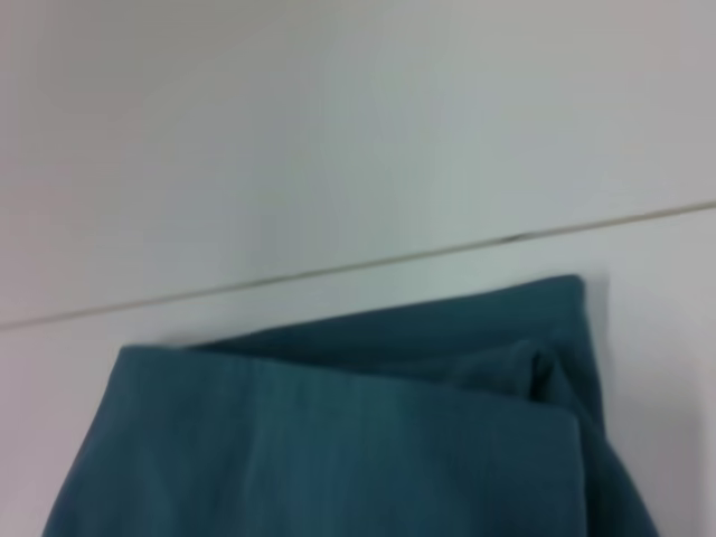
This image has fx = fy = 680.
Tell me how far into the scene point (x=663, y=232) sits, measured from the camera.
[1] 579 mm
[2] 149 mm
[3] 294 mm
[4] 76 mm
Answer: [3] 294 mm
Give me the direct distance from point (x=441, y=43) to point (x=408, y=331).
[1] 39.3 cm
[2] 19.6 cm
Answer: [2] 19.6 cm
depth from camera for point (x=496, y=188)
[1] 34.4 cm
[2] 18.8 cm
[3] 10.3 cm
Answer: [1] 34.4 cm
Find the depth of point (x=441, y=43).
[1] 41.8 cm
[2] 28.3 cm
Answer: [1] 41.8 cm
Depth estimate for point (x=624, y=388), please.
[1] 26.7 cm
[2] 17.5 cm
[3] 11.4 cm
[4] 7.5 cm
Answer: [1] 26.7 cm
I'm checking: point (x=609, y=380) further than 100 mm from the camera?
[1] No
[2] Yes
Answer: [2] Yes
